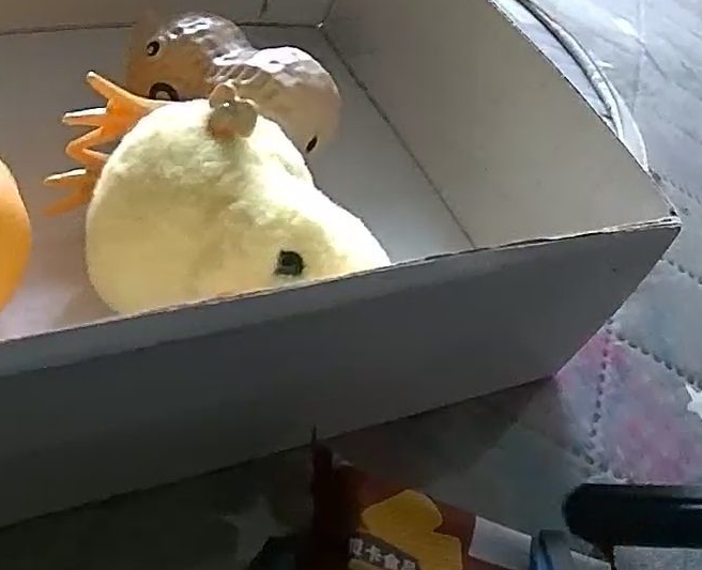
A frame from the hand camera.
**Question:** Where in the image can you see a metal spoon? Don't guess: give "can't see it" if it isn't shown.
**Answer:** can't see it

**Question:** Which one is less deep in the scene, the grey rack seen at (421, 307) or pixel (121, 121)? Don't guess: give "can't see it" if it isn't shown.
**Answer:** can't see it

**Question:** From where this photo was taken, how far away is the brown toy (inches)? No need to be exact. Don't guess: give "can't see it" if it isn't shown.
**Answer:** 8 in.

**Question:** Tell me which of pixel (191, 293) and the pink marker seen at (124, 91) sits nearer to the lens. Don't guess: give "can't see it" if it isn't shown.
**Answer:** can't see it

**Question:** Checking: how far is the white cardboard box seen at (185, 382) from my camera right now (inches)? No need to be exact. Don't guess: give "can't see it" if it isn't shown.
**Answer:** 5 in.

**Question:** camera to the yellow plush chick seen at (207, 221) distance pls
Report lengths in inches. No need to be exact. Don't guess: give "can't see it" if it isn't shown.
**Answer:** 6 in.

